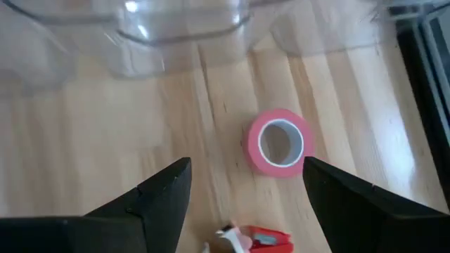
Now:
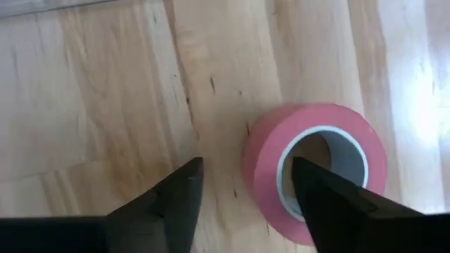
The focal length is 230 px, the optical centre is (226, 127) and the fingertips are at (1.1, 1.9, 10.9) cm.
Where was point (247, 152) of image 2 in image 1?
[243, 141]
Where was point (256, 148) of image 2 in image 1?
[247, 135]
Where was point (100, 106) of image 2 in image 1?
[170, 118]
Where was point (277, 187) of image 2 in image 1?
[259, 149]
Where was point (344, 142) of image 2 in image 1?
[290, 128]
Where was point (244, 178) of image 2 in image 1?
[242, 154]
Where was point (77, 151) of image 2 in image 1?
[157, 138]
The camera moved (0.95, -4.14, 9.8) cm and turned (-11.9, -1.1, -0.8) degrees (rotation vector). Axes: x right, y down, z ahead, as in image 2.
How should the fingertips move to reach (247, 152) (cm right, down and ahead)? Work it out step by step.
In image 1: (243, 141)
Lens distortion: small
Corrected for the turn = (243, 141) rotated by (11.9, 1.1, 0.8) degrees = (248, 93)
Parallax in y = 93 - 152 = -59 px
Pixels from centre = 93 - 127 = -34 px
Depth = (focal length · move down - pixels from centre · move ahead) / parallax = (230 · (-4.14) - (-34) · 9.8) / (-59) = (-952.2 - (-333.2)) / (-59) = -619 / (-59) = 10.5 cm
Right of the camera = (x - centre x) · depth / focal length = (247 - 226) · 10.5 / 230 = 1.0 cm
Down from the camera = (y - centre y) · depth / focal length = (152 - 127) · 10.5 / 230 = 1.1 cm
Offset = (right, down, depth) - fingertips = (1.0, 1.1, 10.5) - (1.1, 1.9, 10.9) = (-0.1, -0.8, -0.4) cm
Between the fingers? yes
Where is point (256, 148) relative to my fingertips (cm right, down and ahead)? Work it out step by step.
In image 1: (247, 135)
Lens distortion: small
Corrected for the turn = (247, 135) rotated by (11.9, 1.1, 0.8) degrees = (252, 87)
Parallax in y = 87 - 148 = -61 px
Pixels from centre = 87 - 127 = -40 px
Depth = (focal length · move down - pixels from centre · move ahead) / parallax = (230 · (-4.14) - (-40) · 9.8) / (-61) = (-952.2 - (-392)) / (-61) = -560.2 / (-61) = 9.2 cm
Right of the camera = (x - centre x) · depth / focal length = (256 - 226) · 9.2 / 230 = 1.2 cm
Down from the camera = (y - centre y) · depth / focal length = (148 - 127) · 9.2 / 230 = 0.8 cm
Offset = (right, down, depth) - fingertips = (1.2, 0.8, 9.2) - (1.1, 1.9, 10.9) = (0.1, -1.1, -1.7) cm
Between the fingers? maybe
